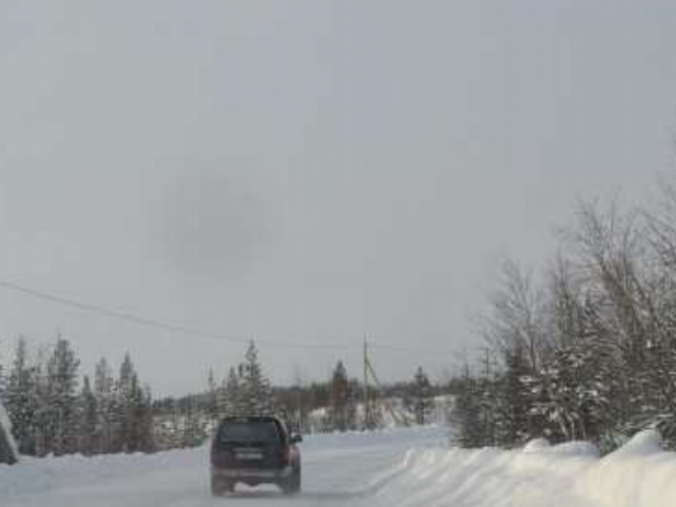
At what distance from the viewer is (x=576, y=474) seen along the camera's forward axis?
45.2 ft

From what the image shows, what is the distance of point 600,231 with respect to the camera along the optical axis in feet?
113

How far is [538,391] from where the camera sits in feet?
141

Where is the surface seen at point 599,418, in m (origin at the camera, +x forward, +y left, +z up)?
(38.40, -8.85, -5.70)

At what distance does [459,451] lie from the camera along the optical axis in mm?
26071

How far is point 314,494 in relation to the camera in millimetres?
25209

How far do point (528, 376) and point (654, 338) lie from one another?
44.3 ft

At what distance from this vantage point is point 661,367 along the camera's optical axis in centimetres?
2935

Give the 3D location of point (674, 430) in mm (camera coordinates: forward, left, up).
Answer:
(27705, -8157, -4362)

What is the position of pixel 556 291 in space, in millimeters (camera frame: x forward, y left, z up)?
(42705, -8249, -1461)

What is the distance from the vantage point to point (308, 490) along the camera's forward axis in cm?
2714

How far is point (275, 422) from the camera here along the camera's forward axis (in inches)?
975

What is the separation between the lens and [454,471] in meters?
22.1

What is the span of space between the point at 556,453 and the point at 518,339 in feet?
99.1
